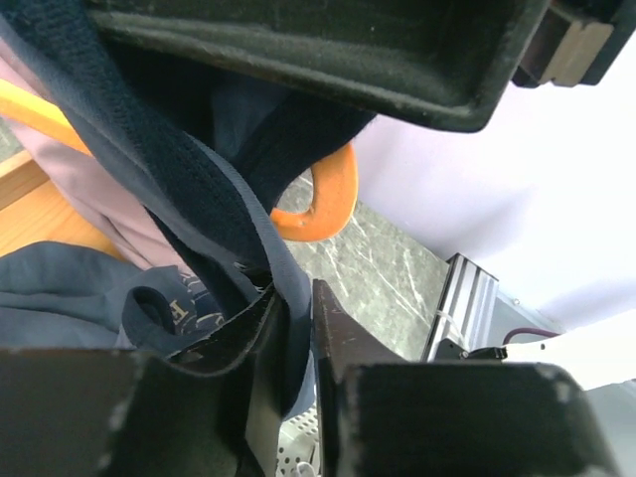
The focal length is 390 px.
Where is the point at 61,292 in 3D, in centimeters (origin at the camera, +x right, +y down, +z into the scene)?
(-24.5, 5.0, 37.0)

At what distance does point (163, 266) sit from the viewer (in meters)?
0.350

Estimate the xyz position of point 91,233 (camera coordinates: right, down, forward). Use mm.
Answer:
(-271, -10, 466)

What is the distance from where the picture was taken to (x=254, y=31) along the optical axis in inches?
2.42

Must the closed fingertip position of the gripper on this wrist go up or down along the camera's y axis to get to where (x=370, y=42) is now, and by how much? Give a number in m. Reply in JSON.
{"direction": "up", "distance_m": 0.049}

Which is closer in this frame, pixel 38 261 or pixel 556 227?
pixel 38 261

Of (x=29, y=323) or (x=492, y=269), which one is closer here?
(x=29, y=323)

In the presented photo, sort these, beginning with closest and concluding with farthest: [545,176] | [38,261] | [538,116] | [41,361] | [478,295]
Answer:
[41,361] < [38,261] < [538,116] < [545,176] < [478,295]

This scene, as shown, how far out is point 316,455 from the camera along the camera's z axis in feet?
1.337

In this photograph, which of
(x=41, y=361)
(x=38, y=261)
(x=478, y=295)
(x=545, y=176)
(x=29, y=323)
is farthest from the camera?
(x=478, y=295)

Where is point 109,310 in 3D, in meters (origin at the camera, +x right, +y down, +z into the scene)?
(-0.188, 0.063, 0.351)

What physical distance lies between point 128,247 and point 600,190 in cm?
60.7

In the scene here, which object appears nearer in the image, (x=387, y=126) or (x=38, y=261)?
(x=38, y=261)

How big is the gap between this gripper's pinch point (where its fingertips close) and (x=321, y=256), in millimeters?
445

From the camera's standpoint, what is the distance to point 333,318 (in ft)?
0.327

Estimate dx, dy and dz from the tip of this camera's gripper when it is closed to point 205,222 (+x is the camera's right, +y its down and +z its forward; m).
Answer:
(-0.027, -0.023, -0.033)

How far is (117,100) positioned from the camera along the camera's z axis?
8.7cm

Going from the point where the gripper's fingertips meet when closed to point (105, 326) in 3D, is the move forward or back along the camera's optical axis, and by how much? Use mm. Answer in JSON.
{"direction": "forward", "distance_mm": 188}

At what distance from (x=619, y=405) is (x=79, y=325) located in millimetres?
851

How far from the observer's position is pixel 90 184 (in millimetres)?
331

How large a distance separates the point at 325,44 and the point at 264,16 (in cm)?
1.0

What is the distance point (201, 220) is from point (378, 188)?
61.0cm

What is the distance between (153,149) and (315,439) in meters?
0.405

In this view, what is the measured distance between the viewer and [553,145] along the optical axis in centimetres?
53.0

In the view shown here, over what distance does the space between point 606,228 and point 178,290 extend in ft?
1.974

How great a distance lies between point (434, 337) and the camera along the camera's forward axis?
592 mm

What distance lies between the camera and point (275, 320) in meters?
0.105
